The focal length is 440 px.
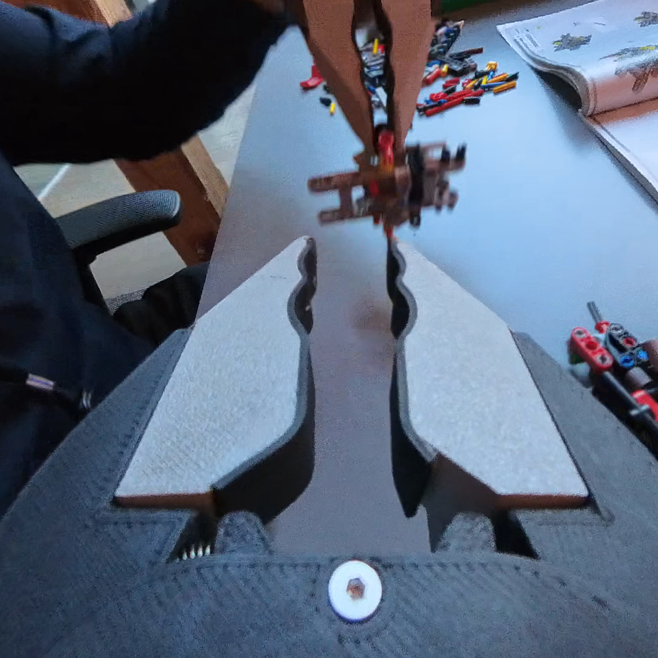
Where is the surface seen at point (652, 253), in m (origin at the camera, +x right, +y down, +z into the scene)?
(0.192, -0.046, 0.249)

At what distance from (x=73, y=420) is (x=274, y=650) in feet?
0.983

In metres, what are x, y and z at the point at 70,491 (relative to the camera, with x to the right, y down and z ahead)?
(-0.037, 0.022, 0.068)

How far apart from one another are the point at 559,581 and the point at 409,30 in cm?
22.6

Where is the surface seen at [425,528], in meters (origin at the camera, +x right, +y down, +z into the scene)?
(0.043, 0.085, 0.201)

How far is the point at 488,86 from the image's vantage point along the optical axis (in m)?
0.422

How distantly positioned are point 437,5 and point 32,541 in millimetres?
242

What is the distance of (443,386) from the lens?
0.082 m

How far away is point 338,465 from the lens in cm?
23.2

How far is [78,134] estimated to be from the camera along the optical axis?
40.5 centimetres

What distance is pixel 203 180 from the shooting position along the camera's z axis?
1225 millimetres

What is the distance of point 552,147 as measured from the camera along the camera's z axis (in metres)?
0.337

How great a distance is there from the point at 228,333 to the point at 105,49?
15.95 inches

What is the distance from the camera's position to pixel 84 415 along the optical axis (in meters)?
0.306

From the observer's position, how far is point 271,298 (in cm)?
10.5

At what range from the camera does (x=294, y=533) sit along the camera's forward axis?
8.61 inches
